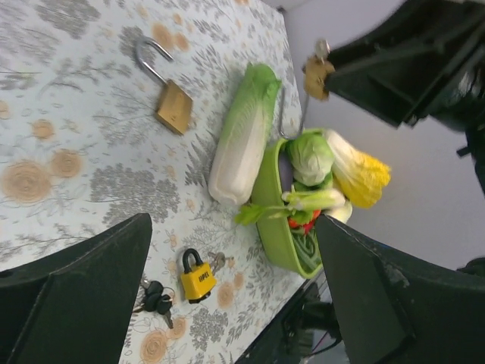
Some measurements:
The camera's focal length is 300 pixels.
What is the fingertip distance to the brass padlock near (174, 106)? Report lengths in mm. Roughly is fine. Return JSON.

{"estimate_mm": 310}

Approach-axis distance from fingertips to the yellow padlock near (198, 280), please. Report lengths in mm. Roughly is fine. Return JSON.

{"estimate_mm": 74}

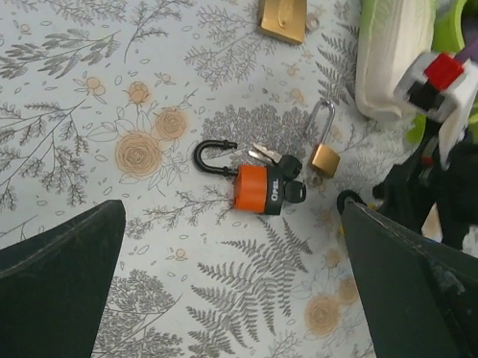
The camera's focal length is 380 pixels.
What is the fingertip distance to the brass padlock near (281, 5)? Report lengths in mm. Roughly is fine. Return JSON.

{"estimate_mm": 306}

